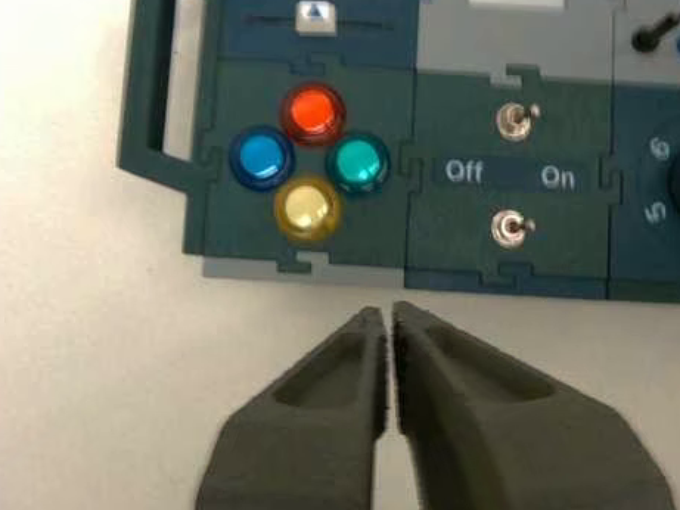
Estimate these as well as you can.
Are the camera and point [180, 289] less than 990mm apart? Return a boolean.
True
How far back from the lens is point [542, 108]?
It's 32.0cm away.
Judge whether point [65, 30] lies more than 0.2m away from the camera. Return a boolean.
True
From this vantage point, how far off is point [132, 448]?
About 39.7cm.
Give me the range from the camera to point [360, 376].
It's roughly 10.0cm from the lens.
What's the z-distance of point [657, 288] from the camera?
Roughly 31.6cm.
